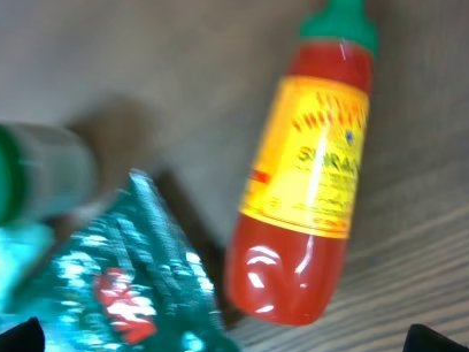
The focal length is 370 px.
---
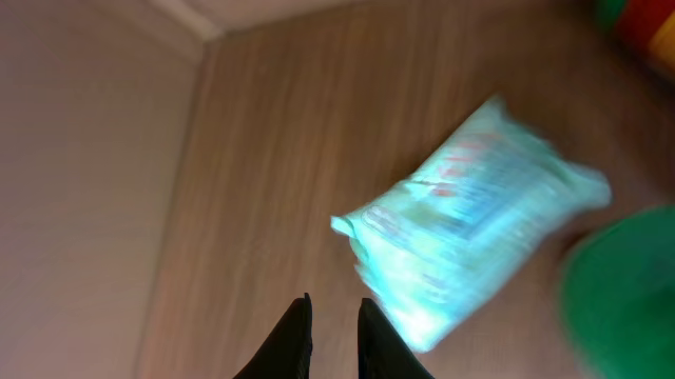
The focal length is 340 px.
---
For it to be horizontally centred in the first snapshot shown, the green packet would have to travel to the right.
